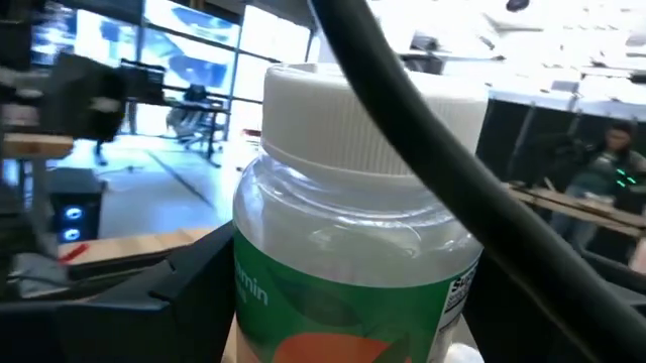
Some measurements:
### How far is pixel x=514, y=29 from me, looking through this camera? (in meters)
4.43 m.

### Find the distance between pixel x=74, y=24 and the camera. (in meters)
3.75 m.

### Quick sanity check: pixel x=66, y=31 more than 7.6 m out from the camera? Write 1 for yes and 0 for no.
0

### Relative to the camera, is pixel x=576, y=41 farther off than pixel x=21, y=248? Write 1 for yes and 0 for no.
1

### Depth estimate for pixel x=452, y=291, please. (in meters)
0.07 m.

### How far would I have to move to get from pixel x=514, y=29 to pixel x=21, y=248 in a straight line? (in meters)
5.46 m.

